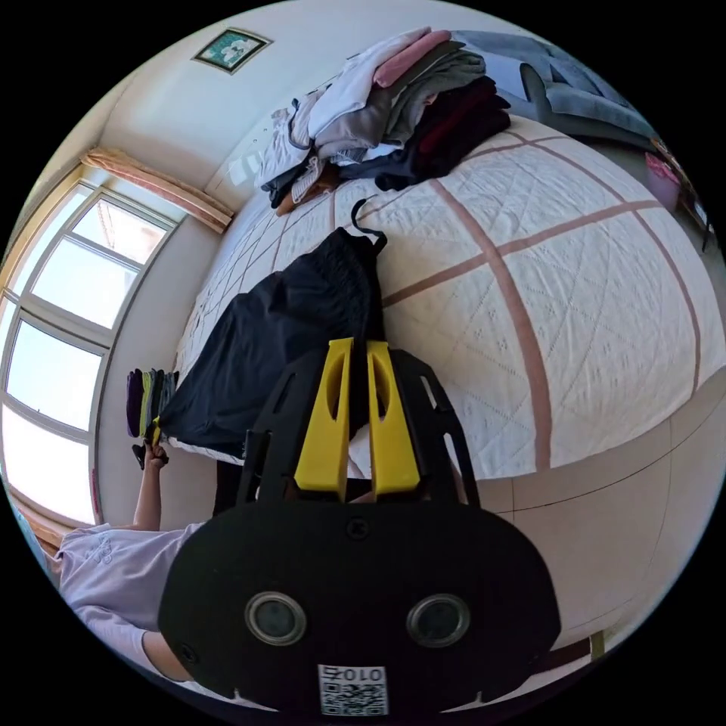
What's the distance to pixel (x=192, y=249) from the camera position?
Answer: 1606 mm
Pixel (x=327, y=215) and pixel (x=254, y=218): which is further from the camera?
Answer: pixel (x=254, y=218)
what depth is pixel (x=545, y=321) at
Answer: 149 mm
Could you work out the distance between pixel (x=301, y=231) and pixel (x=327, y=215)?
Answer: 103 mm
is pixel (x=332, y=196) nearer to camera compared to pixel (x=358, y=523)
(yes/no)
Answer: no
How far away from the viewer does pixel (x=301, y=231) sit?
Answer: 520 mm
